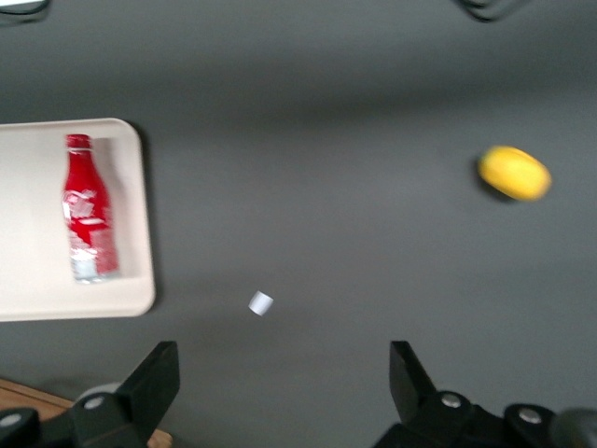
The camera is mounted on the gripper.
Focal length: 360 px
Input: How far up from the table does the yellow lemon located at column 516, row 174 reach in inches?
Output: 1.7 inches.
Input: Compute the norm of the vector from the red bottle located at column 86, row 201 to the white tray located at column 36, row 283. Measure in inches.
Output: 6.1 inches.
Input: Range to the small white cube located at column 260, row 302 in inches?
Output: 19.7 inches.
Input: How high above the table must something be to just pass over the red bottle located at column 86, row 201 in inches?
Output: 1.6 inches.
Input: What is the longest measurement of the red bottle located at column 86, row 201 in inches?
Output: 7.5 inches.
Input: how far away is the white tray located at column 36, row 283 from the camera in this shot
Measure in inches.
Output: 19.7 inches.
